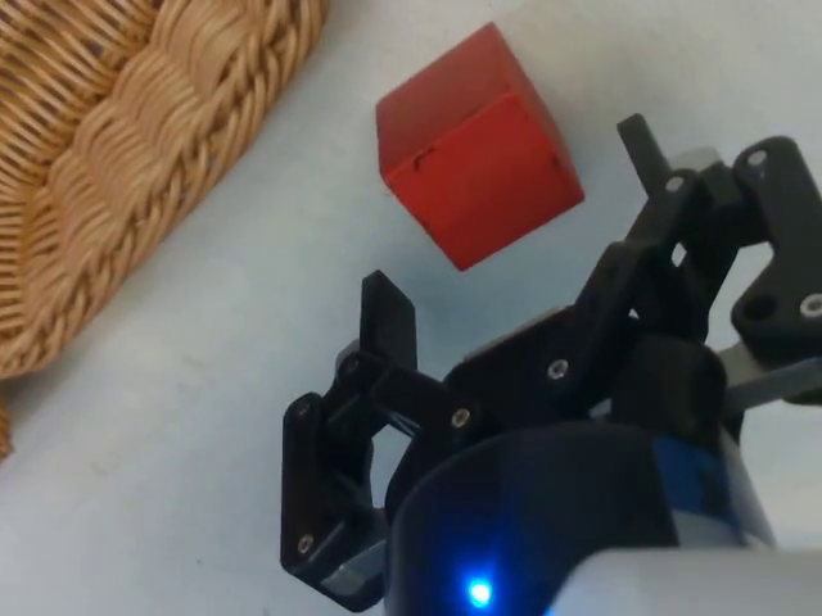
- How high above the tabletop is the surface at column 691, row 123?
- Approximately 0.0 cm
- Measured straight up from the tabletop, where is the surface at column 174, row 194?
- Approximately 6.5 cm
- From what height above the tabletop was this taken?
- Approximately 26.0 cm
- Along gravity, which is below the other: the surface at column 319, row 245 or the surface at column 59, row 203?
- The surface at column 319, row 245
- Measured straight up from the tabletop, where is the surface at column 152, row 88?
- Approximately 3.3 cm
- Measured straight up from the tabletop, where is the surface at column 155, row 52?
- Approximately 2.3 cm
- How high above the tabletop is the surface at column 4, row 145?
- Approximately 2.1 cm
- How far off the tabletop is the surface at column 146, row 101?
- Approximately 3.4 cm
